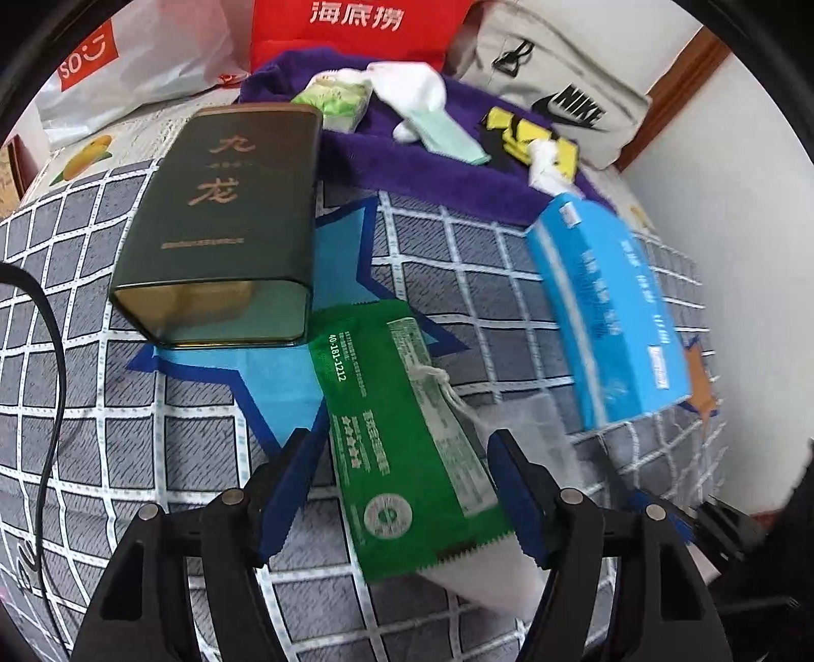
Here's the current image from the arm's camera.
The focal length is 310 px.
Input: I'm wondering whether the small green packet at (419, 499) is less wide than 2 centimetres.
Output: No.
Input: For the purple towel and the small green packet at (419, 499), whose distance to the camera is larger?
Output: The purple towel.
